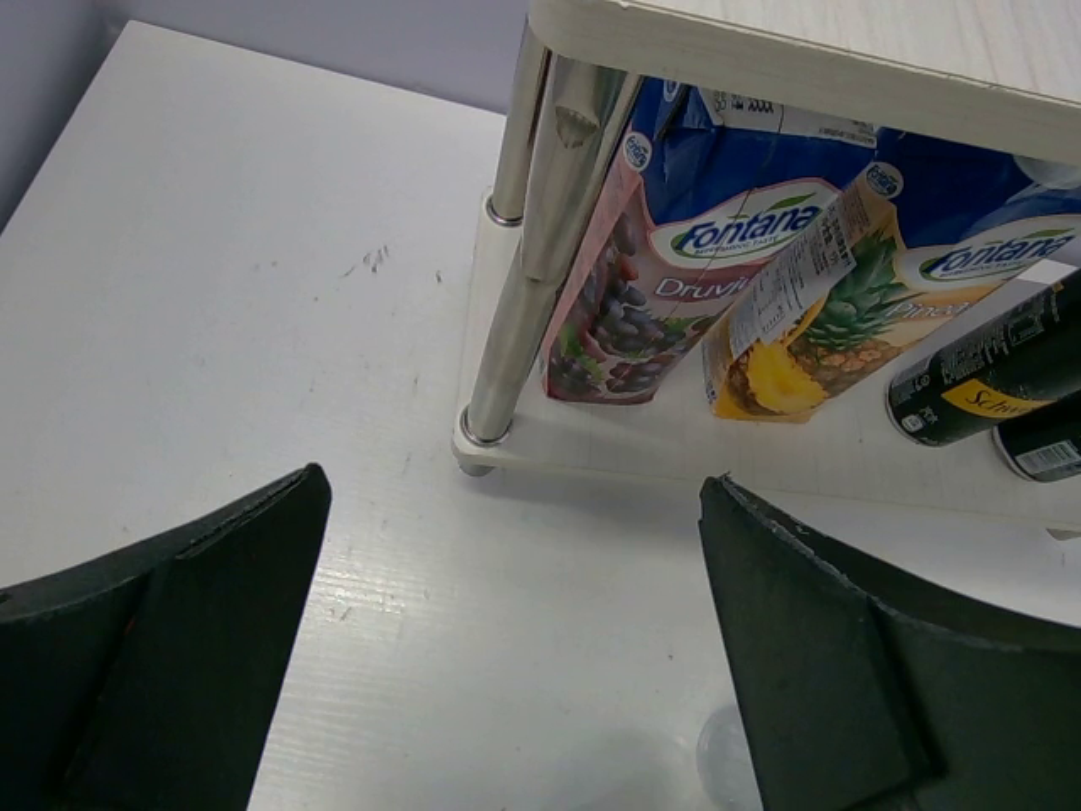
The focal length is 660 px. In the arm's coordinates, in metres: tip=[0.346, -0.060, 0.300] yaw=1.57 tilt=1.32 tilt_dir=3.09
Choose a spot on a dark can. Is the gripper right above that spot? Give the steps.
Dark can: pixel (1015, 364)
Where the gripper would land: (434, 629)
Offset right in the picture ≈ 0.293 m
Offset up in the picture ≈ 0.130 m
Picture right, in the arm's axes = (cos(yaw), sin(yaw)) = (cos(1.57), sin(1.57)) = (0.001, 1.000)
Picture up, in the arm's axes = (-sin(yaw), cos(yaw)) = (-1.000, 0.001)
Move = offset right * picture right + offset up * picture up = 0.293 * (0.001, 1.000) + 0.130 * (-1.000, 0.001) = (-0.130, 0.293) m
Target = tip + move = (0.346, -0.060) + (-0.130, 0.293) = (0.216, 0.233) m
Distance to move = sqrt((-0.130)^2 + 0.293^2) = 0.321 m
Lined up (within 0.02 m)? 0.321 >= 0.02, so no
